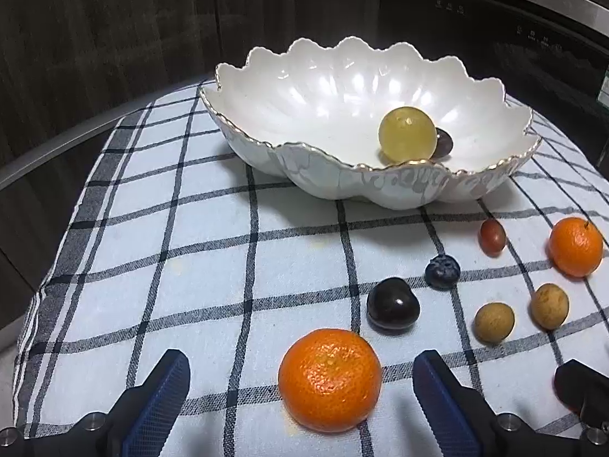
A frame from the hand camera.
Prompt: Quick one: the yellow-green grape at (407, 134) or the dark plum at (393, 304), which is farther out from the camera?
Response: the yellow-green grape

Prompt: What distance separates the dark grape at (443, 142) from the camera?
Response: around 25.7 cm

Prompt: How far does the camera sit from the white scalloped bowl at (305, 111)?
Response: around 32.4 cm

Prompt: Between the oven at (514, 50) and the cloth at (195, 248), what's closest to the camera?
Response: the cloth

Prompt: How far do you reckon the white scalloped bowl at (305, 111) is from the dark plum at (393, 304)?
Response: around 24.5 cm

